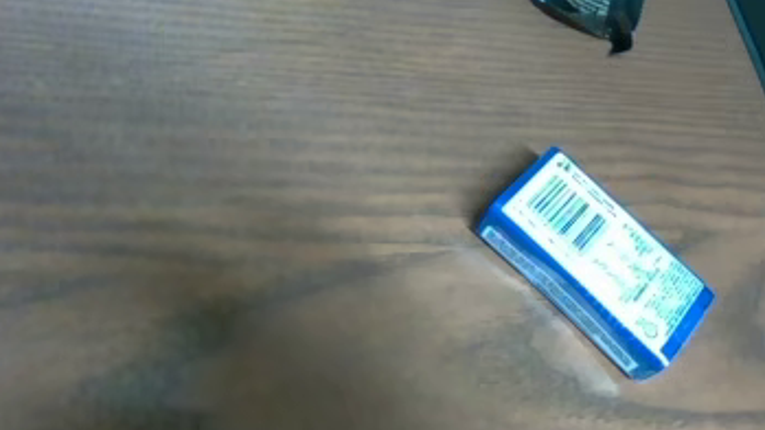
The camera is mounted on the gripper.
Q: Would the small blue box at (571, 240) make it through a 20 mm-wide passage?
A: No.
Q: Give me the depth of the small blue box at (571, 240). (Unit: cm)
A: 23.0 cm or so.
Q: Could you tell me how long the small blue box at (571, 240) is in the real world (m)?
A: Approximately 0.075 m.
